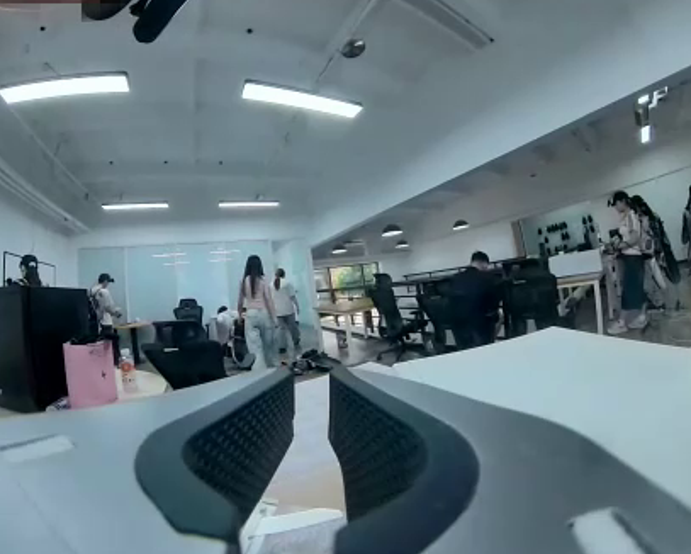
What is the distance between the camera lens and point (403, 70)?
2542 millimetres

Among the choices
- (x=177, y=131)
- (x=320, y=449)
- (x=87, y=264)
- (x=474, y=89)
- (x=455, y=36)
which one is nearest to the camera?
(x=320, y=449)

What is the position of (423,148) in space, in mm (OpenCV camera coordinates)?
(1059, -1654, 3061)

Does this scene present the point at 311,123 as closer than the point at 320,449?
No

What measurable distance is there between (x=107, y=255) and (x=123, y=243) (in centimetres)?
40.8

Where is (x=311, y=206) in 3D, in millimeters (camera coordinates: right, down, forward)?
(-803, -1683, 5910)

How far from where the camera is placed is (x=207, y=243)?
16.102 feet

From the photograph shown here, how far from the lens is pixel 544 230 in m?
4.709

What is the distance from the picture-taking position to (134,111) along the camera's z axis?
2269mm

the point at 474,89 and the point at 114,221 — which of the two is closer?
the point at 474,89

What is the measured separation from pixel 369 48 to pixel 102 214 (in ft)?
18.782

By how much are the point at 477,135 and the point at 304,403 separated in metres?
2.984

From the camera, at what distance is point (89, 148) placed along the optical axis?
259.5 cm

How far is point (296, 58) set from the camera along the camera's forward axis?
2.173m

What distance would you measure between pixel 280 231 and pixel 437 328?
14.286 feet

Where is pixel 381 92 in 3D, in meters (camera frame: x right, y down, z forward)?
(0.537, -2.465, 2.936)

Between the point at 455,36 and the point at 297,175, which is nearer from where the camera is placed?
the point at 455,36

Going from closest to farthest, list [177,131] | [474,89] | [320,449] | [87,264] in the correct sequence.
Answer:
[320,449] → [474,89] → [177,131] → [87,264]

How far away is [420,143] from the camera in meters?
3.094

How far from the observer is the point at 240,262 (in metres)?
5.242

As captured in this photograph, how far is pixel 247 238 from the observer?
5.302 metres

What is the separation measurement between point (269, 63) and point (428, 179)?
94.32 inches

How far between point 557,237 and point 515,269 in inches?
161.91
